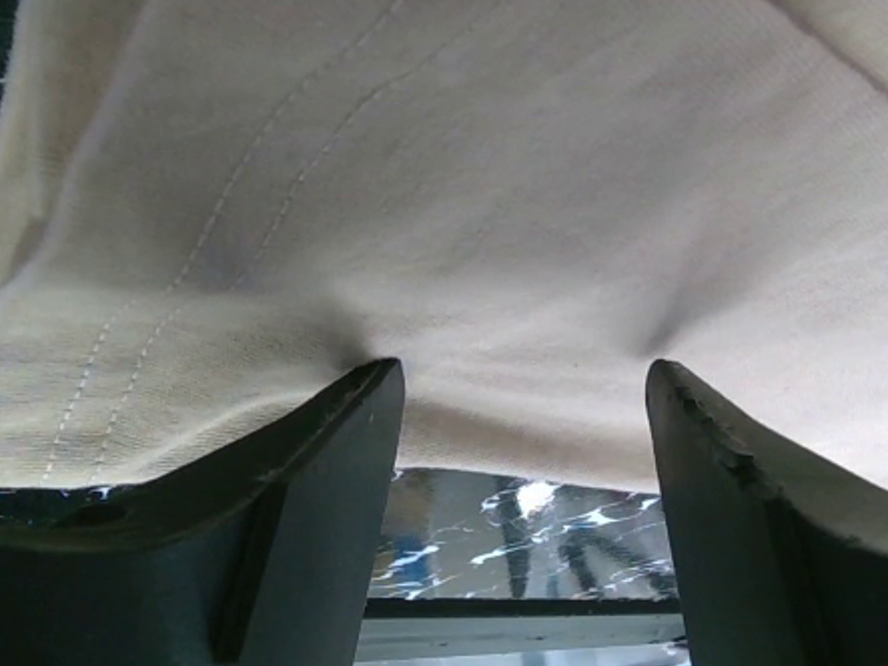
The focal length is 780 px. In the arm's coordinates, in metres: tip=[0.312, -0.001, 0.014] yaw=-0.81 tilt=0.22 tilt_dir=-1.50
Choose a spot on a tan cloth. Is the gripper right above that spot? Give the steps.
Tan cloth: at (522, 91)
Where the gripper would land: (518, 371)
Offset right in the picture ≈ 0.000 m
Offset up in the picture ≈ 0.070 m
Picture right, in the arm's axes = (cos(yaw), sin(yaw)) = (cos(-0.81), sin(-0.81)) = (0.689, -0.724)
Picture up, in the arm's axes = (-sin(yaw), cos(yaw)) = (0.724, 0.689)
Move = offset right × picture right + offset up × picture up = 0.000 × (0.689, -0.724) + 0.070 × (0.724, 0.689) = (0.051, 0.048) m
New position = tip + move = (0.312, -0.001) + (0.051, 0.048) = (0.363, 0.047) m
Distance to move = √(0.051² + 0.048²) = 0.070 m
Lined up (within 0.02 m)? 0.070 ≥ 0.02, so no
